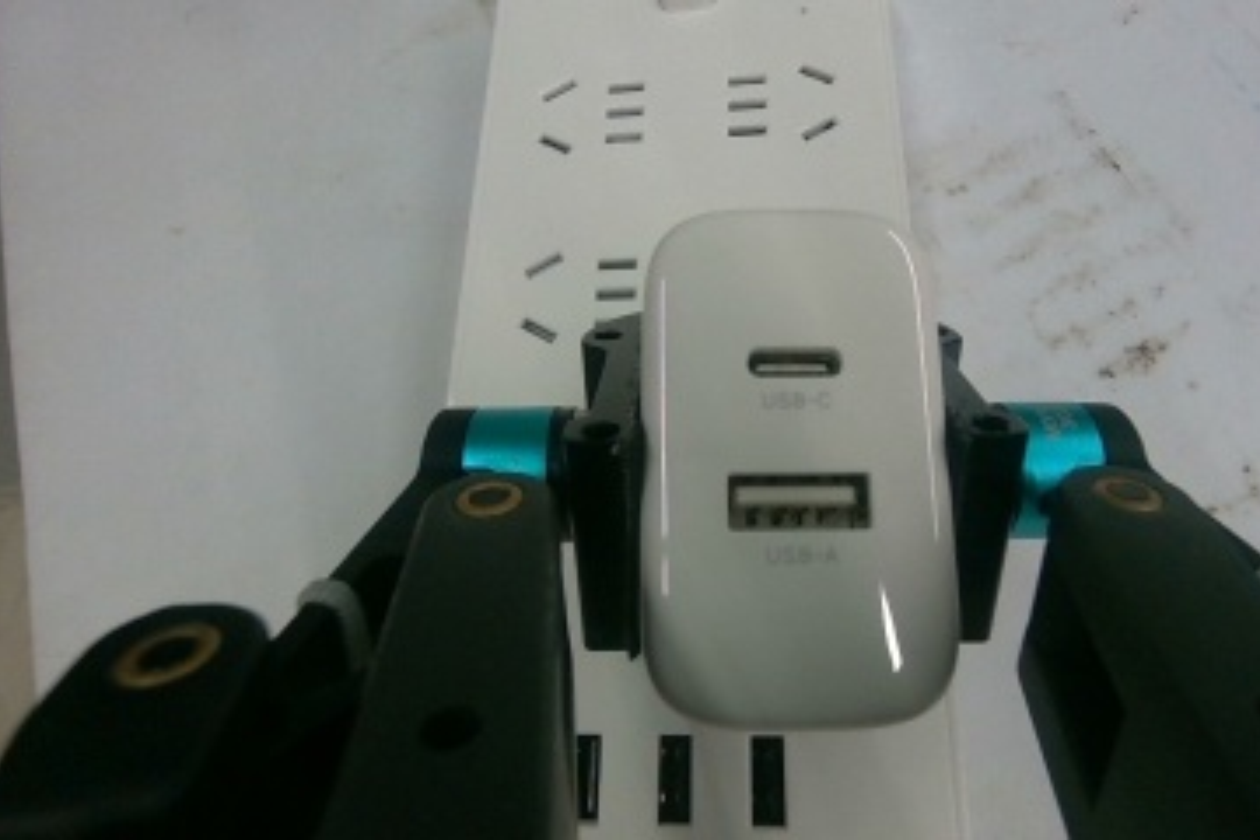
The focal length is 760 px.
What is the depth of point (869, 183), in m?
0.146
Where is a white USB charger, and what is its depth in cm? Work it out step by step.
Position in the image: (792, 467)
Opposite edges: (799, 211), (799, 726)
Apparent size = 726 − 211 = 515 px
True size ≈ 6.2 cm
Distance = focal length × true size ÷ apparent size = 760 × 6.2 ÷ 515 = 9.1 cm
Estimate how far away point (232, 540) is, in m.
0.166
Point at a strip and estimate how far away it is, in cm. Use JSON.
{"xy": [663, 159], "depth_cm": 15.3}
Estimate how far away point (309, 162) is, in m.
0.199
